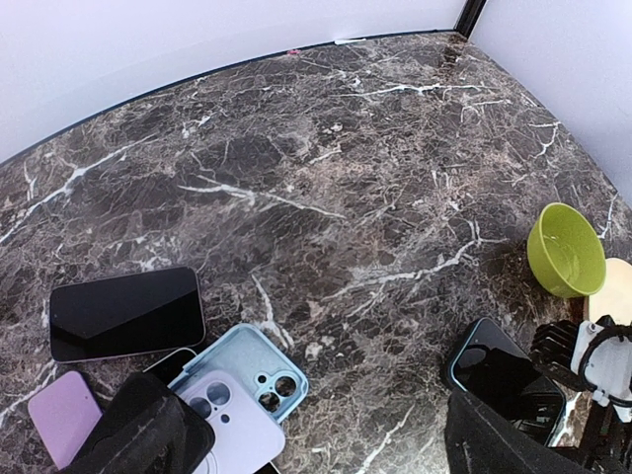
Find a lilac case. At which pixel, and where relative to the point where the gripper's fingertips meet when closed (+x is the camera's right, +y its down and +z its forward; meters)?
(245, 435), offset (-0.045, 0.079, 0.107)

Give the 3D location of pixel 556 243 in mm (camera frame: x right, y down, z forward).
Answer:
(302, 6, 336)

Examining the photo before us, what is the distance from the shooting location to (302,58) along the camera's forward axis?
45.5 cm

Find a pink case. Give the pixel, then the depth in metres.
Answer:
(61,415), 0.202 metres

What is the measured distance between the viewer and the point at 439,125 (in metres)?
0.419

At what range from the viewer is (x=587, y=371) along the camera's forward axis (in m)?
0.144

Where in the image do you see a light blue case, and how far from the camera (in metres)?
[259,363], 0.242 metres

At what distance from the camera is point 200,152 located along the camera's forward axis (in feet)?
1.143

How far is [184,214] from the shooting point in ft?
1.022

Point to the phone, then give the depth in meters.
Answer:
(502, 378), 0.252 meters

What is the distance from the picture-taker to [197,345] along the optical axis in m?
0.252

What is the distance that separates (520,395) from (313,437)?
0.638 ft

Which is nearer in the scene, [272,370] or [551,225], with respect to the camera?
[272,370]

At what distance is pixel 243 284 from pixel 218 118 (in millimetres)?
210

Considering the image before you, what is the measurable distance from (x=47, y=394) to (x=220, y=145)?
0.304 meters

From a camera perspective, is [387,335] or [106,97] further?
[106,97]

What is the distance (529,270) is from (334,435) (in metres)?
0.277

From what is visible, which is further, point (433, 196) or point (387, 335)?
point (433, 196)

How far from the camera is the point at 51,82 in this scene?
1.006ft

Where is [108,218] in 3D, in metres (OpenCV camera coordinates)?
(-0.200, -0.020, 0.299)

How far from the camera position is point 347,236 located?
321 millimetres
